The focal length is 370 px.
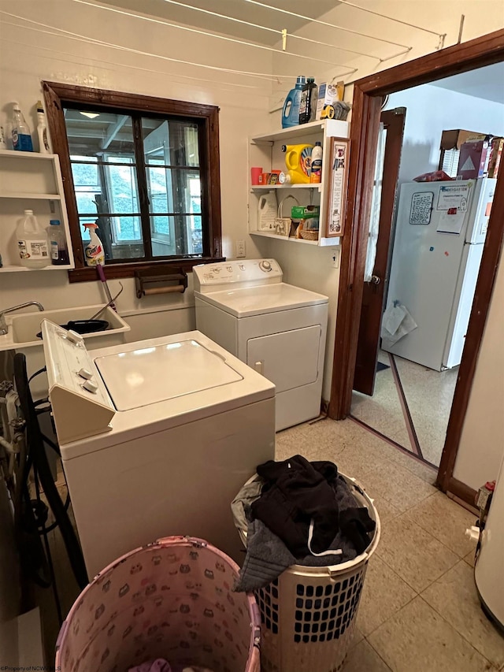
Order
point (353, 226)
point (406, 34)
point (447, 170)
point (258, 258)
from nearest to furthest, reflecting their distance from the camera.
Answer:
point (406, 34) < point (353, 226) < point (258, 258) < point (447, 170)

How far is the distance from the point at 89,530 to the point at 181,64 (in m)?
2.67

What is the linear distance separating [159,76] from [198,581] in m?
2.73

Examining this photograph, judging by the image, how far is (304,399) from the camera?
264 cm

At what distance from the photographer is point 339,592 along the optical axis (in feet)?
3.47

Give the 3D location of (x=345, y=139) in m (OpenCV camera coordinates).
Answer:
(0.55, -1.15, 2.19)

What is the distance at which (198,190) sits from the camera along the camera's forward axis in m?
2.82

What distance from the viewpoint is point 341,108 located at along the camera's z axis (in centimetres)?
219

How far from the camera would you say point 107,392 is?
1.25 meters

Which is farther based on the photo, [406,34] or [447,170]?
[447,170]

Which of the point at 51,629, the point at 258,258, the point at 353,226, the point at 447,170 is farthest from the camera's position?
the point at 447,170

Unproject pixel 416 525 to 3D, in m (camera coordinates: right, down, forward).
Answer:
(0.82, 0.95, 1.86)

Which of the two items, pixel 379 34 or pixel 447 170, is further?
pixel 447 170

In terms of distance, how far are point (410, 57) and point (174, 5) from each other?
138 cm

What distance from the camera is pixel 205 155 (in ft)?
8.92

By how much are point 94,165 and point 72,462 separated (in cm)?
206

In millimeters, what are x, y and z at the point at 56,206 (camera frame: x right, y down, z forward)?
(-1175, -775, 2246)

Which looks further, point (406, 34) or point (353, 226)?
point (353, 226)

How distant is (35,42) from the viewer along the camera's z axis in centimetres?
201

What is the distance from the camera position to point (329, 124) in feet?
6.97

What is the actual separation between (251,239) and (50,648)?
2643 mm

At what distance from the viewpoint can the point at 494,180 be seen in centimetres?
309

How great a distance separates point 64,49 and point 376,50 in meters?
1.72
